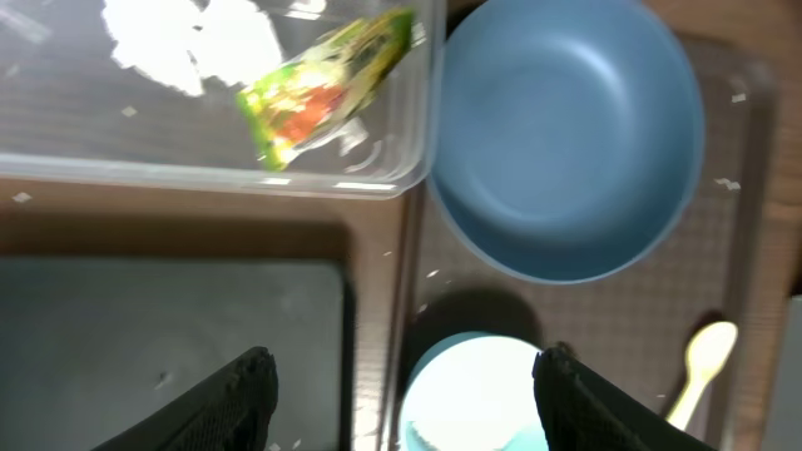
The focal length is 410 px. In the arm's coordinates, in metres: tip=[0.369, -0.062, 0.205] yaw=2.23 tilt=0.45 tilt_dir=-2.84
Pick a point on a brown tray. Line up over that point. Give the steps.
Brown tray: pixel (628, 317)
Going straight down, the gripper lands at: (355, 260)
Gap right in the image ≈ 0.229 m
Gap up in the image ≈ -0.051 m
Image right, in the arm's axes = (cos(yaw), sin(yaw)) = (cos(2.23), sin(2.23)) = (-0.612, 0.790)
Image up, in the arm's axes = (-sin(yaw), cos(yaw)) = (-0.790, -0.612)
Move = gap right × image right + gap up × image up = 0.229 × (-0.612, 0.790) + (-0.051) × (-0.790, -0.612) = (-0.100, 0.212) m
Target = tip + move = (0.369, -0.062) + (-0.100, 0.212) = (0.269, 0.150) m
Distance to move = √((-0.100)² + 0.212²) = 0.234 m
Already lined up (within 0.02 m)? 0.234 ≥ 0.02, so no
